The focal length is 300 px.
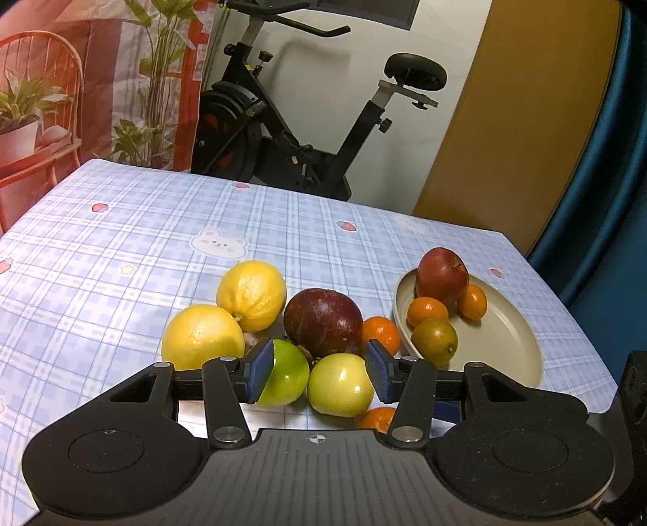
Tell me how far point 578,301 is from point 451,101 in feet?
3.126

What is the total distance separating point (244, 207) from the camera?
0.406 metres

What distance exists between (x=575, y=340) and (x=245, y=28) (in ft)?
5.464

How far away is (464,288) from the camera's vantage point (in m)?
0.294

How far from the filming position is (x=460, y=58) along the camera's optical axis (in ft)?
2.959

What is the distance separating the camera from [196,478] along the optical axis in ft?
0.144

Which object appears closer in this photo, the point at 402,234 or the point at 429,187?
the point at 402,234

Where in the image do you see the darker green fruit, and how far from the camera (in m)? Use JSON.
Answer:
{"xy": [287, 376], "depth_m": 0.185}

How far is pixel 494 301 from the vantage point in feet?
1.140

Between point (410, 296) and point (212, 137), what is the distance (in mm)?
1127

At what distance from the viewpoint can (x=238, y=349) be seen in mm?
188

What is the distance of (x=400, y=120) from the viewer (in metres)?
1.136

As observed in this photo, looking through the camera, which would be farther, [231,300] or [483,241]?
[483,241]

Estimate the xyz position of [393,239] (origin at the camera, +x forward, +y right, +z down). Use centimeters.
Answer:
(44.1, 11.1, -5.1)

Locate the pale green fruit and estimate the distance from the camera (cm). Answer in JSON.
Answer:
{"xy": [339, 391], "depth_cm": 18.6}

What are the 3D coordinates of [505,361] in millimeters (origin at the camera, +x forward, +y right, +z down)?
(282, 208, 98)

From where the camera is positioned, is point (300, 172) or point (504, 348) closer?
point (504, 348)

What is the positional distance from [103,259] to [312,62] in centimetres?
126.1

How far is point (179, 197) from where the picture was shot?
39.0 centimetres

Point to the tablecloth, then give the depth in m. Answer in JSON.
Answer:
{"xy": [121, 251], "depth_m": 0.278}
